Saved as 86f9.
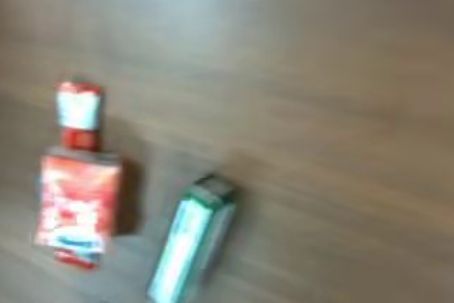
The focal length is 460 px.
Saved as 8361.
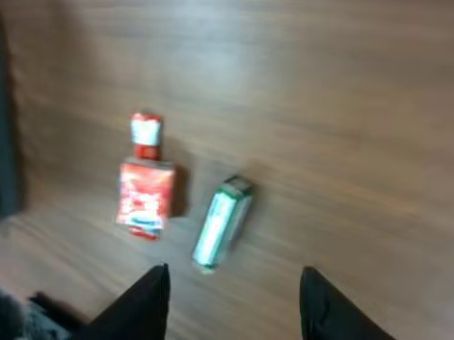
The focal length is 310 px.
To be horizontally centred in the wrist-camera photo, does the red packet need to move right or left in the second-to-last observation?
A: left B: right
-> B
